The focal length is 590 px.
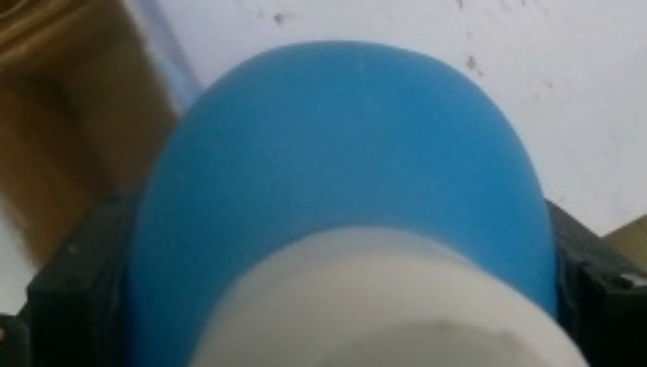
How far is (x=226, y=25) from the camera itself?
1.405 ft

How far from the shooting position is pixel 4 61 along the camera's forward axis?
1.033 ft

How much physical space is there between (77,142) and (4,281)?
13.5 centimetres

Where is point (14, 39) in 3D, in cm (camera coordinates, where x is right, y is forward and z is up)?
(-16.5, 29.9, 7.7)

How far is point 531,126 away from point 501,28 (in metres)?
0.075

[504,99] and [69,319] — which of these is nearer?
[69,319]

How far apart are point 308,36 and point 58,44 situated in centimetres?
17.6

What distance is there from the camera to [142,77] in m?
0.419

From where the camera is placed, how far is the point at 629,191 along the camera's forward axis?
0.468 meters

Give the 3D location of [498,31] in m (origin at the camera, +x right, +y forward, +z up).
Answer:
(0.126, 0.447, 0.112)

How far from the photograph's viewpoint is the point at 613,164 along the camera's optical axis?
465mm

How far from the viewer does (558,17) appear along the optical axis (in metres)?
0.450

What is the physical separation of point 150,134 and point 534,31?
291 millimetres

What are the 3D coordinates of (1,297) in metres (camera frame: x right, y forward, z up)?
(-0.252, 0.436, -0.090)

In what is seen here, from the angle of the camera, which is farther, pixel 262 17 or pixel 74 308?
pixel 262 17

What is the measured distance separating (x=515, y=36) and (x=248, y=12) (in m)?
0.196

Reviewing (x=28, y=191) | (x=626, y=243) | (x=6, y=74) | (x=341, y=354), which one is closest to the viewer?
(x=341, y=354)

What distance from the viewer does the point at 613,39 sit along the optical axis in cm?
45.6

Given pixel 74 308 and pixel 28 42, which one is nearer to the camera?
pixel 74 308

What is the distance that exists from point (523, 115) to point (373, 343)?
432 millimetres

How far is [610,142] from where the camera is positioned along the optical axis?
0.463 metres

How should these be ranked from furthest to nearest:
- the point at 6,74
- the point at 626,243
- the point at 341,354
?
the point at 626,243 → the point at 6,74 → the point at 341,354

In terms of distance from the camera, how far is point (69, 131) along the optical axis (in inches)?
15.48
